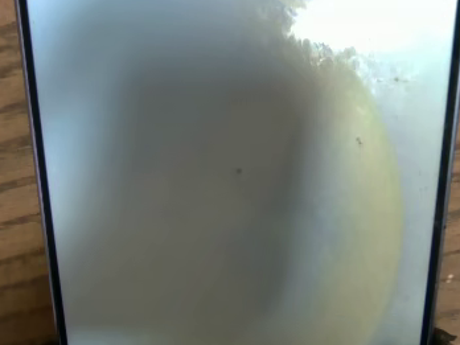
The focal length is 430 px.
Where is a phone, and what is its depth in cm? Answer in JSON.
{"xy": [245, 95], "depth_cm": 7.6}
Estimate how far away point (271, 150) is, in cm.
7.8
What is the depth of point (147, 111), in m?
0.08
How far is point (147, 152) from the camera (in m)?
0.08
